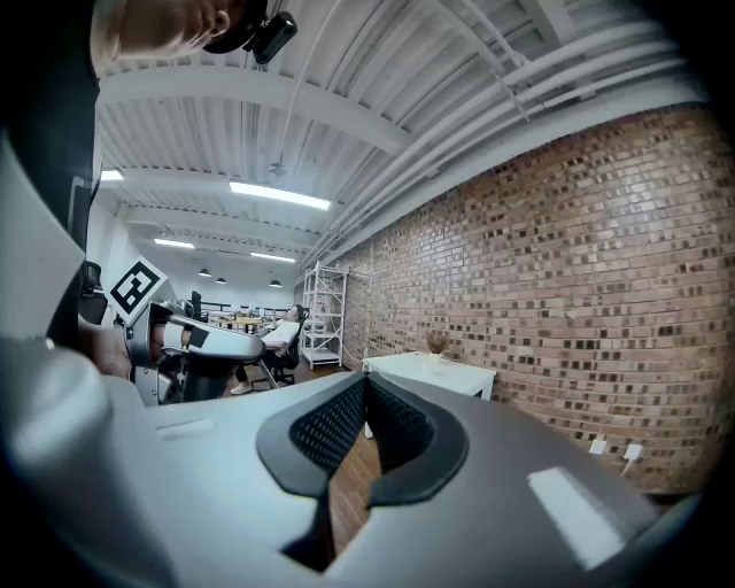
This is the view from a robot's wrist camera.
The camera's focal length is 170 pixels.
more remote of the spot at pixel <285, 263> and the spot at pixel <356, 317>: the spot at pixel <285, 263>
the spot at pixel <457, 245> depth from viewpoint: 1.41 m
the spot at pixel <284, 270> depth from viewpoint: 4.65 m
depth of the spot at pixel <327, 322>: 3.81 m
